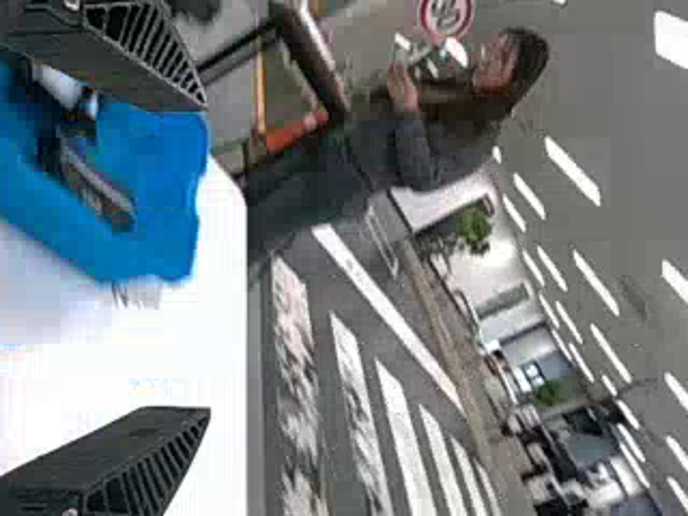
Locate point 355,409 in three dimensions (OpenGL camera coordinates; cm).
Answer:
(8.0, -97.1, -299.1)

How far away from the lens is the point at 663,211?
11.465 feet

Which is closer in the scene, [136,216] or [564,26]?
[136,216]

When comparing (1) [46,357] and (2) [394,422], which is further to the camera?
(2) [394,422]

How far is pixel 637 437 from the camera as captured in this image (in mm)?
6154

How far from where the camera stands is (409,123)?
1.352m

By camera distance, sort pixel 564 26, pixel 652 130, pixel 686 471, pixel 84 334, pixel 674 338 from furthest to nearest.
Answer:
pixel 686 471
pixel 674 338
pixel 564 26
pixel 652 130
pixel 84 334

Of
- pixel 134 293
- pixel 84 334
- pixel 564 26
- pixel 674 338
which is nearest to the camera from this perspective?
pixel 84 334

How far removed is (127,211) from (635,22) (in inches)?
136.28

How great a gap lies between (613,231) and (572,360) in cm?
352.4

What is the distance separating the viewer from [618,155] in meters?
3.803

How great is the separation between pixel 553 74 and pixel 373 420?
354.1cm

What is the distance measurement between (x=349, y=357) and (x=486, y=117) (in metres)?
2.283

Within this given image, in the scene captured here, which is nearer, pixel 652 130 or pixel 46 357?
pixel 46 357

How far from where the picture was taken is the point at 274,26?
1.211 metres

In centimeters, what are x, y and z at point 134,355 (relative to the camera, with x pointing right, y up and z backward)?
(-19.1, -9.0, -44.5)

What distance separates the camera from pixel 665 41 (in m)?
2.519

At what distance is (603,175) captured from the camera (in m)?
4.211

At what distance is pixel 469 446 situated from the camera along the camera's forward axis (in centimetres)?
553.4

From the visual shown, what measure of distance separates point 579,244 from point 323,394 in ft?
14.155

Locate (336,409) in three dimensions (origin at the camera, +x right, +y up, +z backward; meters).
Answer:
(-0.039, -0.881, -2.725)

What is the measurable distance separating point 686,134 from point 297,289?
8.923ft

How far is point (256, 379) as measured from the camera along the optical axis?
2123mm
